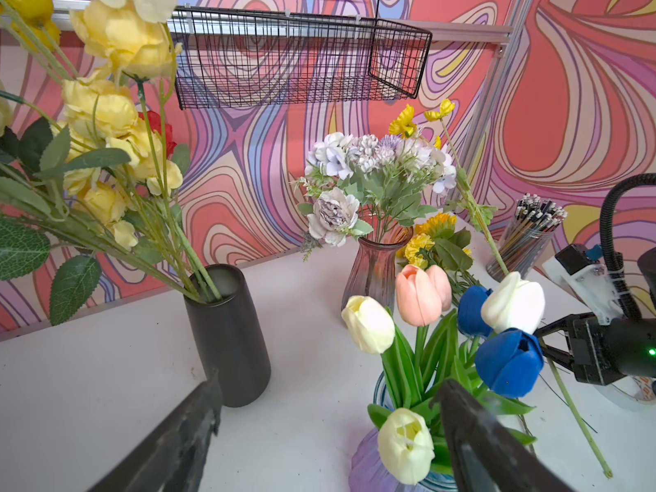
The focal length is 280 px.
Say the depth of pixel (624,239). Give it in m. Close to 0.581 metres.
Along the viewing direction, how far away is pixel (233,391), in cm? It's roughly 39.6 centimetres from the lens.
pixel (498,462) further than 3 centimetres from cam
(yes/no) Yes.
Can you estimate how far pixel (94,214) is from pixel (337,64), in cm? Roughly 49.1 centimetres in a straight line.
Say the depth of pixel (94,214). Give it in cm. Its depth is about 24.8 centimetres.
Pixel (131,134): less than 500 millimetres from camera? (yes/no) Yes.
